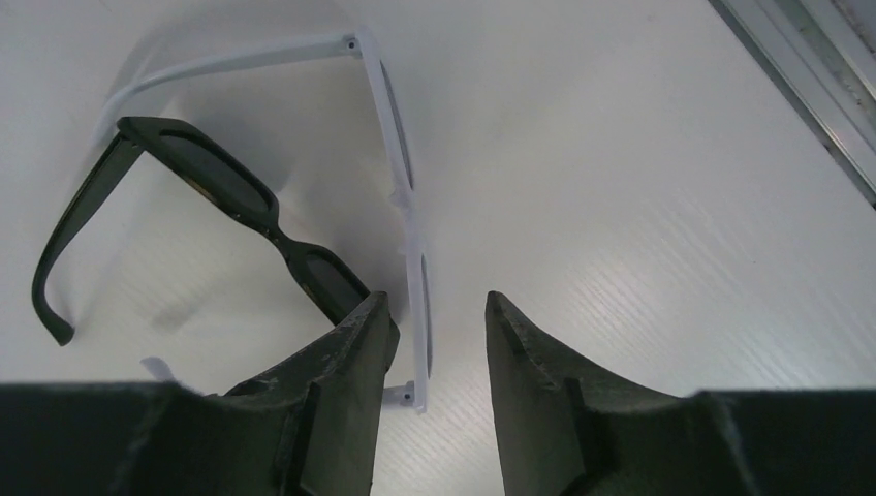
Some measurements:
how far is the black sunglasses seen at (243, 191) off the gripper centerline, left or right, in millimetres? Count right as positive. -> -80
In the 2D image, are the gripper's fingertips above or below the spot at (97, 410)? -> above
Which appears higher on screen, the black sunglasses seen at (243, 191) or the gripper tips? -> the black sunglasses seen at (243, 191)
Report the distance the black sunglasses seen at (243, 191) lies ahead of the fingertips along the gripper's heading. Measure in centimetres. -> 5.3
